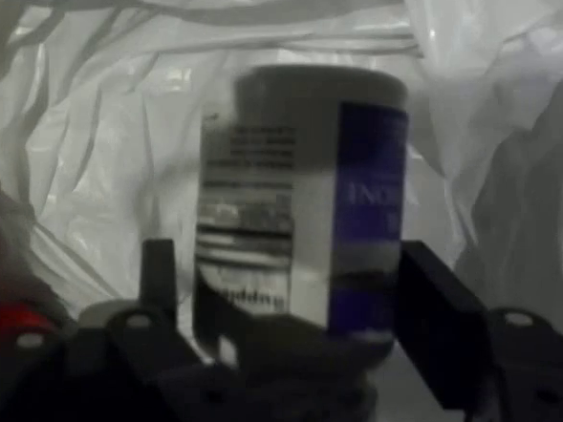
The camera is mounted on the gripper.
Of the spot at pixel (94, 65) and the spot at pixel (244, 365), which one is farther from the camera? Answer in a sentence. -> Of the pair the spot at pixel (244, 365) and the spot at pixel (94, 65), the one farther out is the spot at pixel (94, 65).
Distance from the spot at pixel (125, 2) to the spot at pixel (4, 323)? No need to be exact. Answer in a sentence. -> The straight-line distance between the spot at pixel (4, 323) and the spot at pixel (125, 2) is 4 inches.
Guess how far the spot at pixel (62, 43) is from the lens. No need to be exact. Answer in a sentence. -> The camera is separated from the spot at pixel (62, 43) by 8 inches.
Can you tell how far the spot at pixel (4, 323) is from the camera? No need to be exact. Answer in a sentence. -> The spot at pixel (4, 323) is at a depth of 9 inches.
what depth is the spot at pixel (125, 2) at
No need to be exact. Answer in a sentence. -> The spot at pixel (125, 2) lies at roughly 8 inches from the camera.
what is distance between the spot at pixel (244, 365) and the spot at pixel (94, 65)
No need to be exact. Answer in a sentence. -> The segment joining the spot at pixel (244, 365) and the spot at pixel (94, 65) has a length of 5 inches.
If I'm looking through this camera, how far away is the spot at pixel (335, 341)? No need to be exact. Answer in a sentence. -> The depth of the spot at pixel (335, 341) is 6 inches.
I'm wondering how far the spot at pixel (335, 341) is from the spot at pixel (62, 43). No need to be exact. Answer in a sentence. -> The vector from the spot at pixel (62, 43) to the spot at pixel (335, 341) has a length of 5 inches.
